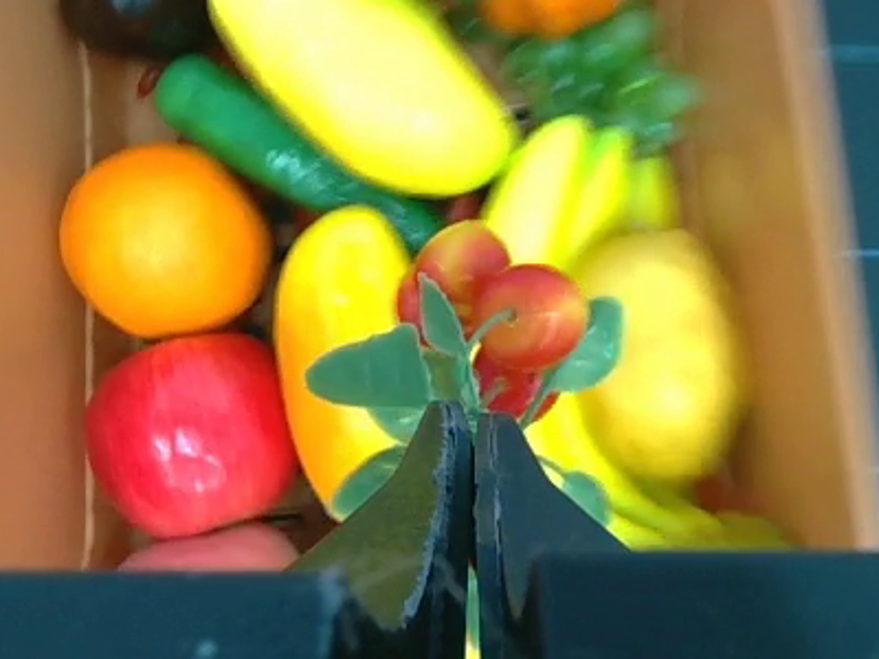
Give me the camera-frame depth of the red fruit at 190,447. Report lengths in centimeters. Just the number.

30.6

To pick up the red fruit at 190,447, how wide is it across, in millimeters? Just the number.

70

